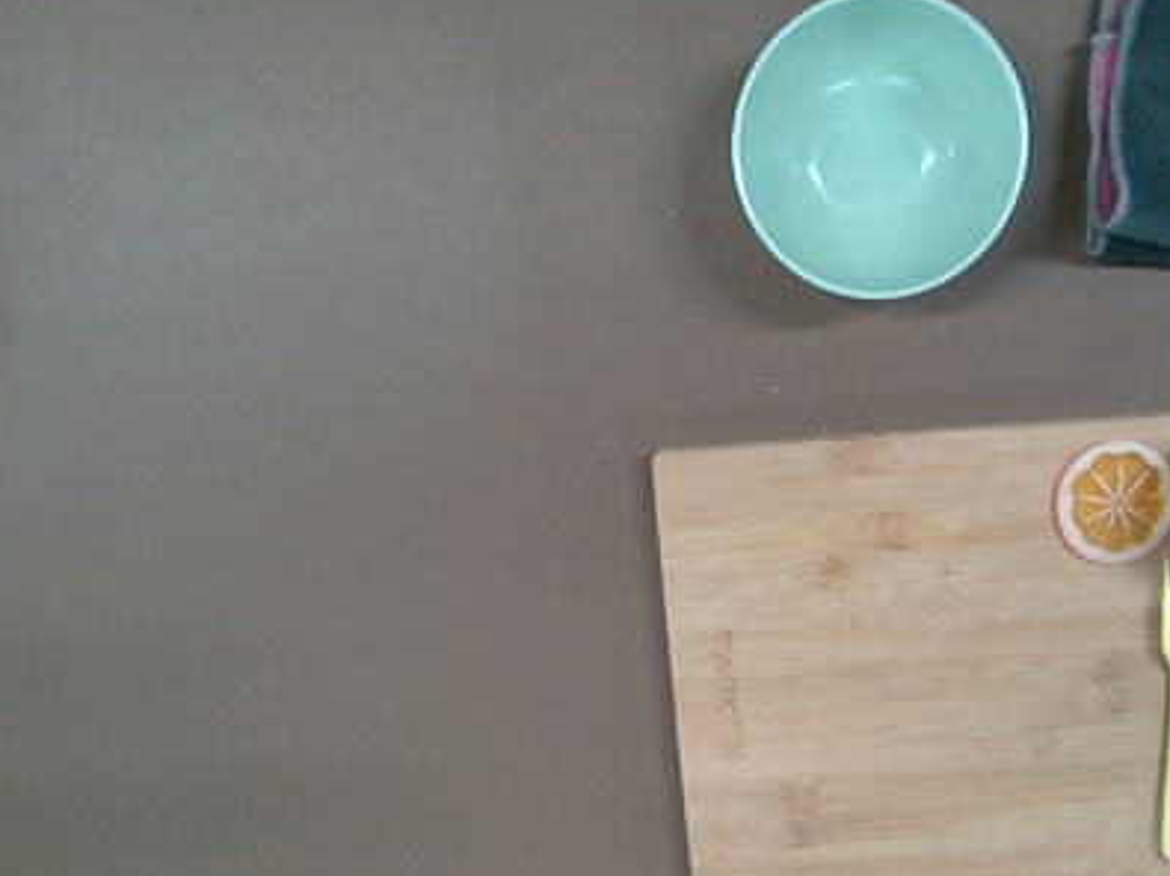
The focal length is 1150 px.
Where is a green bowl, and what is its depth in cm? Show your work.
Pixel: (881, 125)
Opposite edges: (733, 142), (1026, 142)
Size in the image = 1026 - 733 = 293 px
True size ≈ 11.9 cm
Distance = focal length × true size / size in the image = 1150 × 11.9 / 293 = 46.7 cm
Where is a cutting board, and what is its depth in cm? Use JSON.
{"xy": [919, 699], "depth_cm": 56.2}
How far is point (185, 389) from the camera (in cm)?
54.5
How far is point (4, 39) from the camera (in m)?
0.51
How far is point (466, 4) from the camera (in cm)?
50.3
